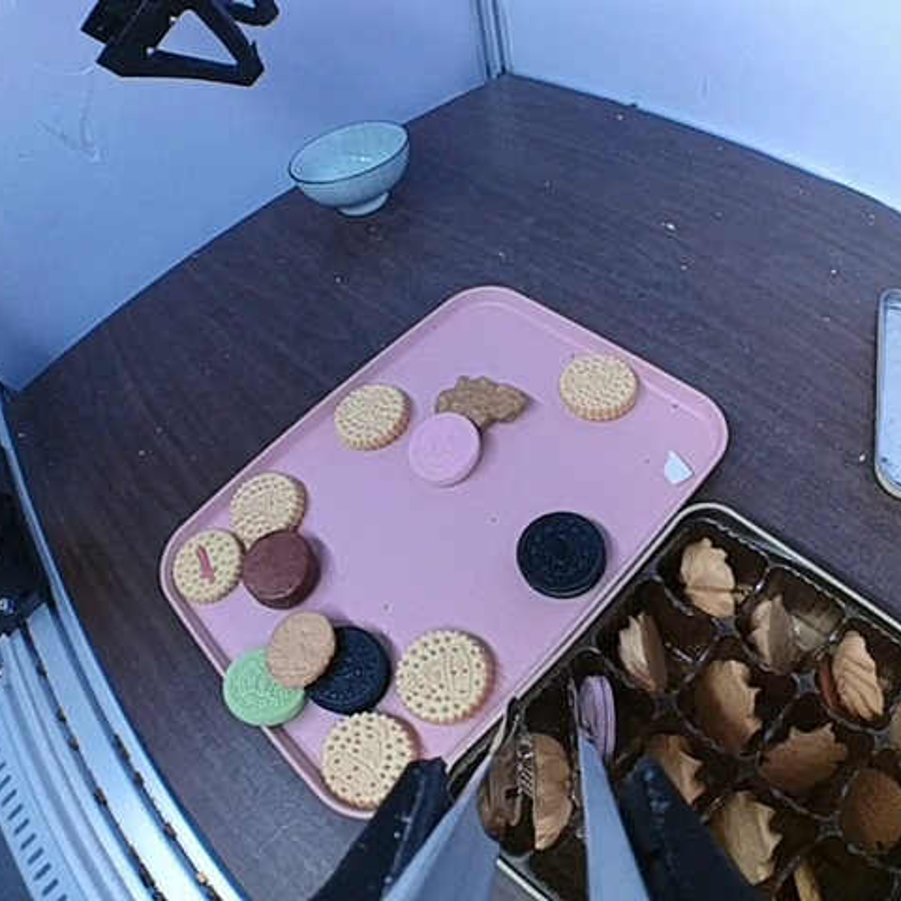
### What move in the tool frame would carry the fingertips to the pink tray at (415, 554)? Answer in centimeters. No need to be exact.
6 centimeters to the left, then 11 centimeters down, then 23 centimeters forward.

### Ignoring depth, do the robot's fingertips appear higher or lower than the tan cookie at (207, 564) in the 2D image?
Lower.

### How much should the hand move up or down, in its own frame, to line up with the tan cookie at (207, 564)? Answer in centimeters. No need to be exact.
11 centimeters down.

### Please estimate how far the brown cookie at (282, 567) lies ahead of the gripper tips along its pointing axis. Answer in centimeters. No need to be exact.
21 centimeters.

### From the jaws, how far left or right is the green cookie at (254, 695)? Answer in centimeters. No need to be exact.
14 centimeters to the left.

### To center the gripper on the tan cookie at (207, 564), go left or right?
Left.

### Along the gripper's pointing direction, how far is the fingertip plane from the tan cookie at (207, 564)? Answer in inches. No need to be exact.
9 inches.

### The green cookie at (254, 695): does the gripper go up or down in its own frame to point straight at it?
Down.

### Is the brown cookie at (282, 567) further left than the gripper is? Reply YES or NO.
YES.

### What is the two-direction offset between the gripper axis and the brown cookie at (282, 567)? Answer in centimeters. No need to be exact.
13 centimeters to the left, then 10 centimeters down.

